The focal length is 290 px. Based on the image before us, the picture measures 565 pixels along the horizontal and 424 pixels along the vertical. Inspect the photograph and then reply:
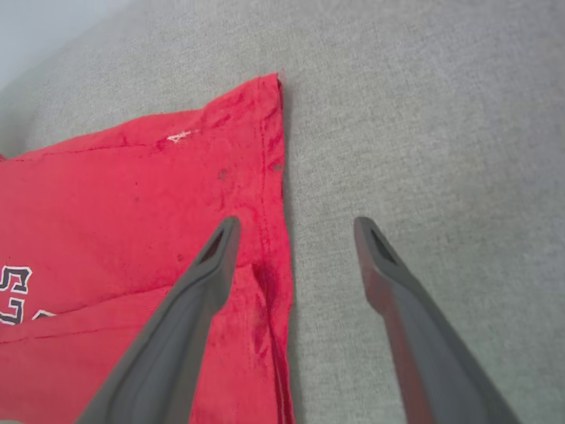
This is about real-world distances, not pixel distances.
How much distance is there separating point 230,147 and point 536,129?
16.6 centimetres

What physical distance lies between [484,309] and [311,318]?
0.083m

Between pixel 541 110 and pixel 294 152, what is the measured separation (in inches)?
5.01

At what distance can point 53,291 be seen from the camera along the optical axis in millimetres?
227

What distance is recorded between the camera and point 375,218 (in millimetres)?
151

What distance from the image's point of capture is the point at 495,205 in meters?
0.132

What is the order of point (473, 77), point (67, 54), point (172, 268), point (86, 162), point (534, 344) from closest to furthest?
point (534, 344) → point (473, 77) → point (172, 268) → point (86, 162) → point (67, 54)

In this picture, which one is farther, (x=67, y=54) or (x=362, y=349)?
(x=67, y=54)

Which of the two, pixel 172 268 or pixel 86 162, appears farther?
pixel 86 162

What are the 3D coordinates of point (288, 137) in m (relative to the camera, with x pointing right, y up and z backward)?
(0.004, 0.046, -0.178)

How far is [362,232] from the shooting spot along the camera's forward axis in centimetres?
9.5

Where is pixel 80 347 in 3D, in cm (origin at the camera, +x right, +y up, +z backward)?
(-14.0, -9.4, -20.1)

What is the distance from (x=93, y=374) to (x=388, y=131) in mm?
244

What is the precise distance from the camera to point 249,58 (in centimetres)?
20.5

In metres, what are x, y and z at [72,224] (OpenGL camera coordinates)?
(-0.166, -0.010, -0.230)

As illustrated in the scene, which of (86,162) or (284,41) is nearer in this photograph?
(284,41)

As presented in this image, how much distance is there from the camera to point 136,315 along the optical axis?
7.35 inches

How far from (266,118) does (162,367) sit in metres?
0.150

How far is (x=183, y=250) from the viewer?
0.190 m

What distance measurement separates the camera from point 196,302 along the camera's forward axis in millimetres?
75

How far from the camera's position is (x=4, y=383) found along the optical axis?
221mm

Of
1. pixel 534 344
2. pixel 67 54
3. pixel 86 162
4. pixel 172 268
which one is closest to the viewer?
pixel 534 344

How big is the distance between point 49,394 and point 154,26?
0.318 meters
